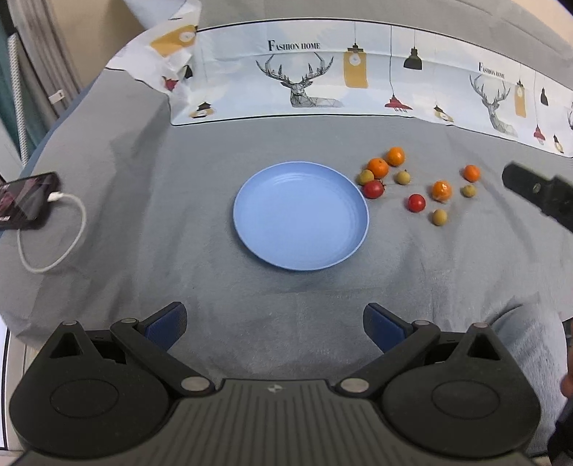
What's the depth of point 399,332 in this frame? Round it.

approximately 10cm

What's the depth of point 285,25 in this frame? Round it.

approximately 51cm

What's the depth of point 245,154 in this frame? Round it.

approximately 48cm

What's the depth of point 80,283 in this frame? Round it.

approximately 24cm

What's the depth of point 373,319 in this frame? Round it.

approximately 13cm

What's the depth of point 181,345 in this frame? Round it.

approximately 30cm

